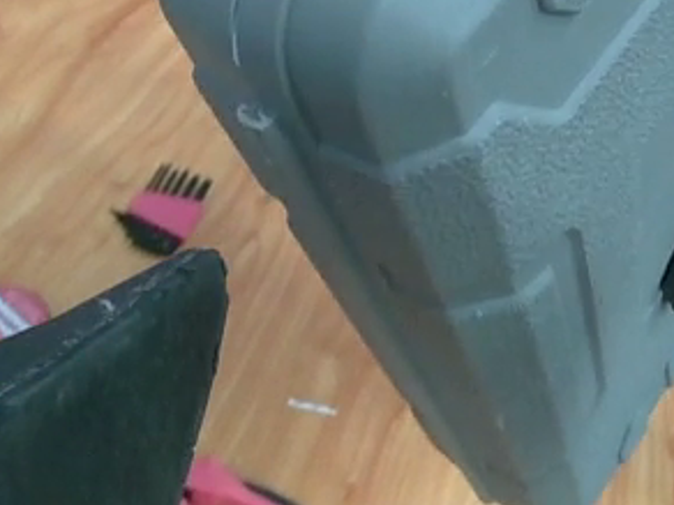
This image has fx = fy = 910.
<question>Which sits further from the lens, pixel x=153, y=181 or pixel x=497, y=379?</question>
<answer>pixel x=153, y=181</answer>
<question>Less than 280 mm between the lens and pixel x=174, y=340? (yes/no)</question>
<answer>Yes.</answer>
<question>Estimate depth: pixel x=508, y=268. In mm, please. Just the number.</question>
<answer>123</answer>
<question>Say how much deeper pixel x=88, y=130 sits than pixel x=612, y=280. In mm, please. Just the number.</question>
<answer>386</answer>
<question>How far into the scene is pixel x=352, y=98, counting from the camera? In mm, please. Just the number.</question>
<answer>94</answer>
